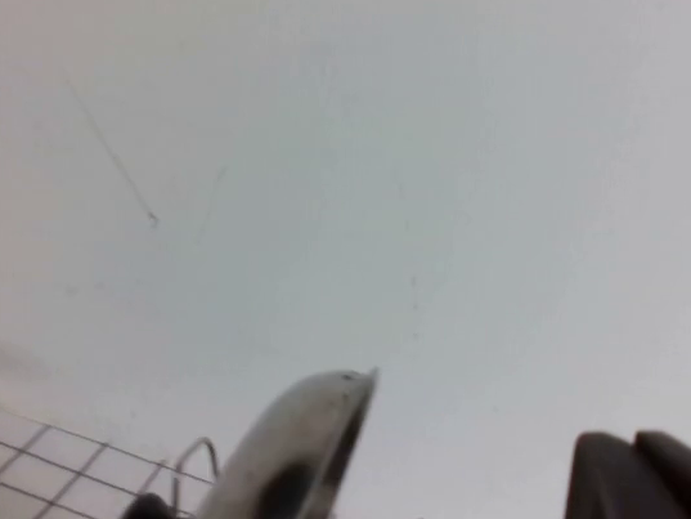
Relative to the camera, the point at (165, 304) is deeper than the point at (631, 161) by 94 millimetres.
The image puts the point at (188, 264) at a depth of 565 millimetres.
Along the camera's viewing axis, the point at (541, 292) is 524 millimetres out.
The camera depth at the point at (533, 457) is 568 millimetres.
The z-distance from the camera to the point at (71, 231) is 570 millimetres.
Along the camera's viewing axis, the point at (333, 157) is 523 millimetres out.
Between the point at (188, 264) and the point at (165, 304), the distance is 38 millimetres.
